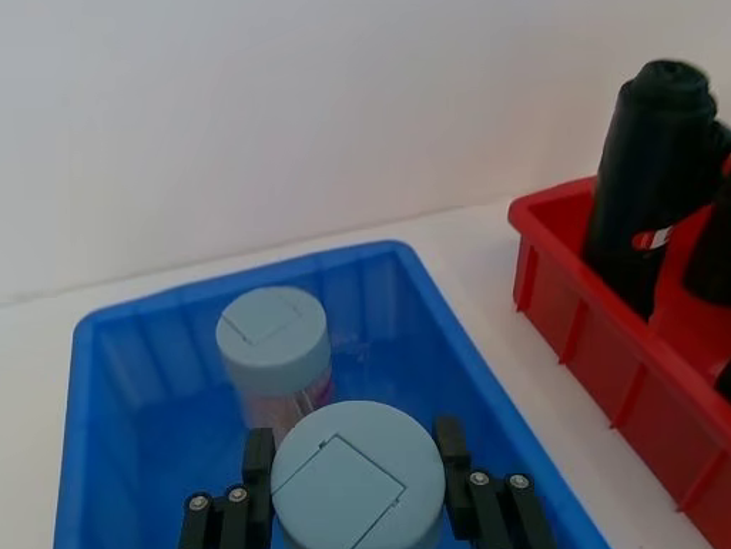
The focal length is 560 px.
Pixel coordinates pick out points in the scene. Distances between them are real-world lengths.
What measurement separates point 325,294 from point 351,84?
0.474 feet

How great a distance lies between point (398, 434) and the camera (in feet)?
0.549

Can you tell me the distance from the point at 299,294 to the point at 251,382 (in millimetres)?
46

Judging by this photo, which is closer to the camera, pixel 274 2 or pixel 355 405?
pixel 355 405

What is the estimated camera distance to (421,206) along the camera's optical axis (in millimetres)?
440

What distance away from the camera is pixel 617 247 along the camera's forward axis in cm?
27.4

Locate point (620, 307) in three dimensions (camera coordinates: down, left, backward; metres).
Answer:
(0.015, -0.117, -0.265)

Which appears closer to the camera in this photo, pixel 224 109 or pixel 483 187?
pixel 224 109

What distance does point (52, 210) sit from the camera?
34.5 cm

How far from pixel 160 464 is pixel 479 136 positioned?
304 millimetres

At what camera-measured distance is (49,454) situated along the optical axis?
292 millimetres

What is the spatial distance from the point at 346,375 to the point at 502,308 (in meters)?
0.114

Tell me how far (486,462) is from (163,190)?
0.258m

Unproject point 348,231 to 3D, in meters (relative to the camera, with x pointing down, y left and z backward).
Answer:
(-0.033, 0.013, -0.432)

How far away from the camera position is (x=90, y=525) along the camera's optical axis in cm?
19.0

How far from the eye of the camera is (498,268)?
15.57 inches

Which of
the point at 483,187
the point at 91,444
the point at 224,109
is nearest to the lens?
the point at 91,444

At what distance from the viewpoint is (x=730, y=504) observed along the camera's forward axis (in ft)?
0.766

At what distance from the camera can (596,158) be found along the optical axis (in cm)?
46.9

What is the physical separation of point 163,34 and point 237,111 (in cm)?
6.2

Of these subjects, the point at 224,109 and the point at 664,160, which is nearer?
the point at 664,160

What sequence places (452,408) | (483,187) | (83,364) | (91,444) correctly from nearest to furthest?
1. (91,444)
2. (83,364)
3. (452,408)
4. (483,187)

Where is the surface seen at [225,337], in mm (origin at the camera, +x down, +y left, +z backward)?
(26, 58, -233)
